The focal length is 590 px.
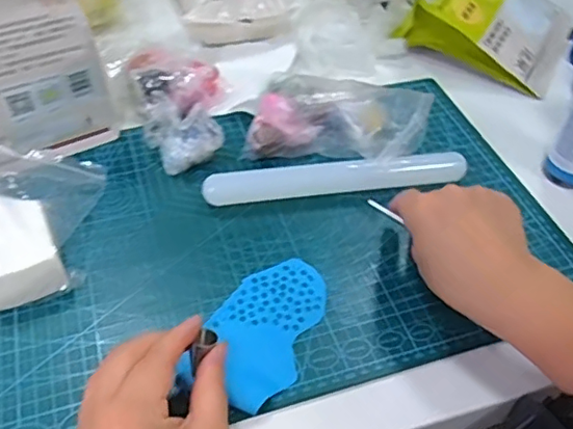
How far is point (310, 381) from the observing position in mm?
377

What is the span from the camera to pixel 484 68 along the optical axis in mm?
624

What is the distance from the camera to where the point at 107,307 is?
41.3 cm

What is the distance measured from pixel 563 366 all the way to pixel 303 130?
28.5 centimetres

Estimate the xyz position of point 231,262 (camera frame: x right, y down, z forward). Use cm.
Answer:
(-4.1, 3.6, 44.4)

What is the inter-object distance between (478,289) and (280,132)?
0.23 meters

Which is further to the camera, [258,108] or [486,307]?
[258,108]

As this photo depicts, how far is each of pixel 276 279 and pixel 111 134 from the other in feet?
0.71

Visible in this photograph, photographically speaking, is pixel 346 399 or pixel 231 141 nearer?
pixel 346 399

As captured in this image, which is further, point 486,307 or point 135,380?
point 486,307

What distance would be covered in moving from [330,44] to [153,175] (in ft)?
0.81

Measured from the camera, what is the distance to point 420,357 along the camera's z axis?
391mm

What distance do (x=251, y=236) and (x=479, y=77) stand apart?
0.33 metres

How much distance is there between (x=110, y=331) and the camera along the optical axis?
1.316 feet

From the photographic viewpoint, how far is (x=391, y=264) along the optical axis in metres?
0.45

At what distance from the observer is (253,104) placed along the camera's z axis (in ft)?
1.81

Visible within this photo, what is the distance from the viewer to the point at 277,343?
394 millimetres

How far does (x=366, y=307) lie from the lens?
418 mm

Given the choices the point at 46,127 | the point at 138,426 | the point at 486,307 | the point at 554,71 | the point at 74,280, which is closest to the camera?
the point at 138,426

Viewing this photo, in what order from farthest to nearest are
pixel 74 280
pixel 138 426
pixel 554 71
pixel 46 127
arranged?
pixel 554 71 → pixel 46 127 → pixel 74 280 → pixel 138 426

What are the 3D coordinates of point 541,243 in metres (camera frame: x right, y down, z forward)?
(0.204, 0.023, 0.467)

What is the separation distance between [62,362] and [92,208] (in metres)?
0.14

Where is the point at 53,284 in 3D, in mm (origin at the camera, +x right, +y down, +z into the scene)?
(-159, 48, 412)
